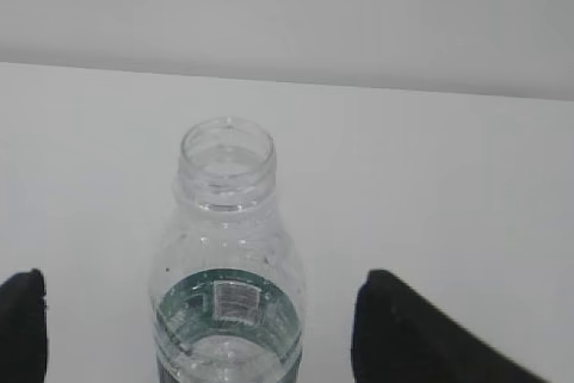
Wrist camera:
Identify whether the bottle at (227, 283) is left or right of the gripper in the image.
That's right.

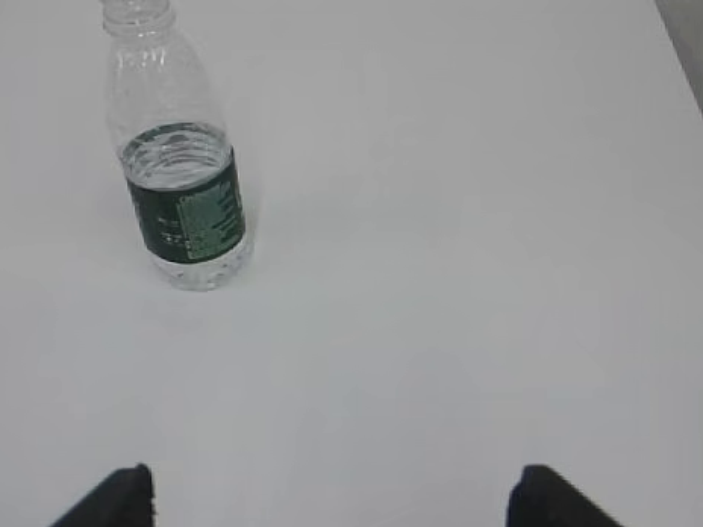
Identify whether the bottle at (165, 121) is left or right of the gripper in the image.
That's left.

